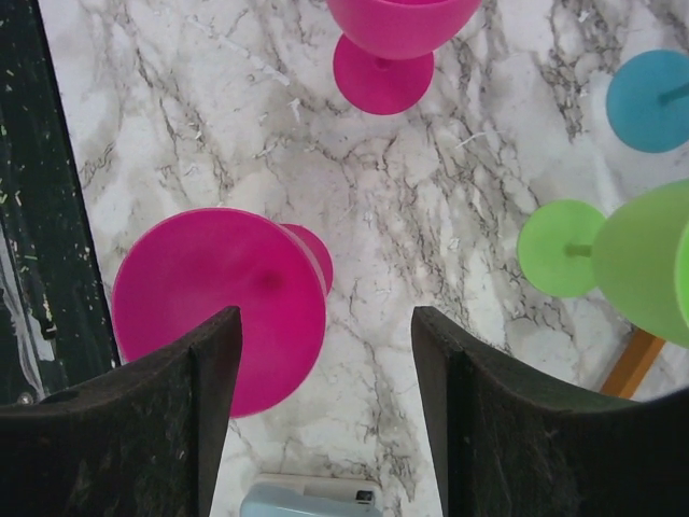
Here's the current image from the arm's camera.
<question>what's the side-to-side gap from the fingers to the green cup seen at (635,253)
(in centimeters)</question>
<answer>right 13.6 cm</answer>
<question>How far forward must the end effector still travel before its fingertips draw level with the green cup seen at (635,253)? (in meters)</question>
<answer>0.038 m</answer>
